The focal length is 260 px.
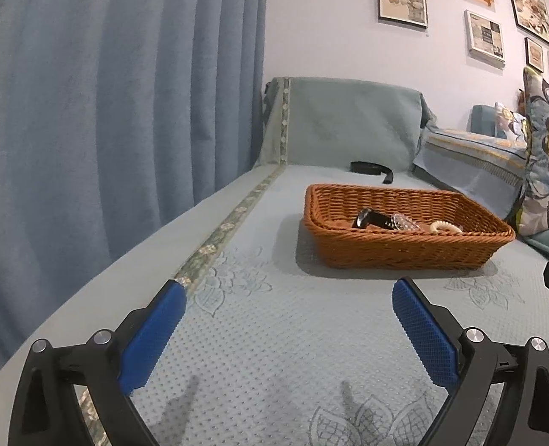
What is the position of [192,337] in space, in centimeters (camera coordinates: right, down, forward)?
(-7.0, 9.8, 20.0)

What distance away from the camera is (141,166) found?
0.465 m

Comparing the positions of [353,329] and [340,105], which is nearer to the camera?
[353,329]

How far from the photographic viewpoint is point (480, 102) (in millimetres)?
1074

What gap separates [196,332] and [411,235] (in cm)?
23.0

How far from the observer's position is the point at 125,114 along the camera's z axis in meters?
0.400

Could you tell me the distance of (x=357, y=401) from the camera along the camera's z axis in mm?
140

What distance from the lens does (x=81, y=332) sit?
0.188m

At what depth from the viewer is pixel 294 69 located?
1.234 meters

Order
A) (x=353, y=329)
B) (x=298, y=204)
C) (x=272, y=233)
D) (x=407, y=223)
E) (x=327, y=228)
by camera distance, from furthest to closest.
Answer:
(x=298, y=204) → (x=272, y=233) → (x=407, y=223) → (x=327, y=228) → (x=353, y=329)

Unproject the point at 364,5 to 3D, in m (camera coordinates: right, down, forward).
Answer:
(0.491, -1.218, 1.017)

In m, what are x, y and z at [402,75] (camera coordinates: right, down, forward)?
(0.697, -0.807, 1.136)

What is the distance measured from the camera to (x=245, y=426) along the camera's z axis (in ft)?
0.414

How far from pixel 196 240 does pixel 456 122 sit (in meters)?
1.530

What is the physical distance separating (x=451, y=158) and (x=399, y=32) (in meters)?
0.873

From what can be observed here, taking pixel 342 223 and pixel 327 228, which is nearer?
pixel 327 228

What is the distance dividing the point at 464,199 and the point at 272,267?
1.143 ft

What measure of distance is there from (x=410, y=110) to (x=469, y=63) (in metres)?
0.632

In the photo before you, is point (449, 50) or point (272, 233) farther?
point (449, 50)

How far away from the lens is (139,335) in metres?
0.073

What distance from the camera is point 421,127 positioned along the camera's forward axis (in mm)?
1101

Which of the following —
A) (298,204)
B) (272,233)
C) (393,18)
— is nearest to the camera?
(272,233)

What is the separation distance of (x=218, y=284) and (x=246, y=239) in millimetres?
114
